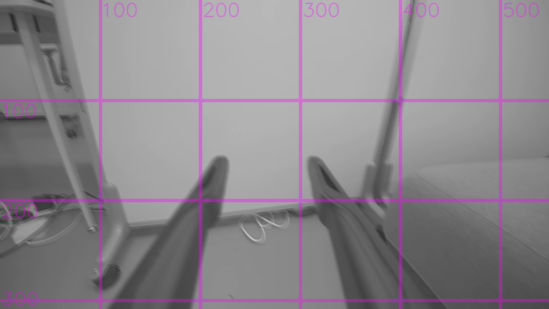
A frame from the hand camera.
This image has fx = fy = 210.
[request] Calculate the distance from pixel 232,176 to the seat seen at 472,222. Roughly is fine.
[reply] about 64 cm
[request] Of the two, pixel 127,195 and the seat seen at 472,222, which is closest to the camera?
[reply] the seat seen at 472,222
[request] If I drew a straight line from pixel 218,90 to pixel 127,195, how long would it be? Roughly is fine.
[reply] about 47 cm
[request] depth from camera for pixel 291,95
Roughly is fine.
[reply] about 68 cm
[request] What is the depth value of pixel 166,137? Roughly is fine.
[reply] about 65 cm
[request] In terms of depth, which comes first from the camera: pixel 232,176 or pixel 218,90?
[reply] pixel 218,90
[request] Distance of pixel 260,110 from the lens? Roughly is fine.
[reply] about 68 cm
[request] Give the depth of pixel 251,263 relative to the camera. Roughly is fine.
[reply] about 68 cm
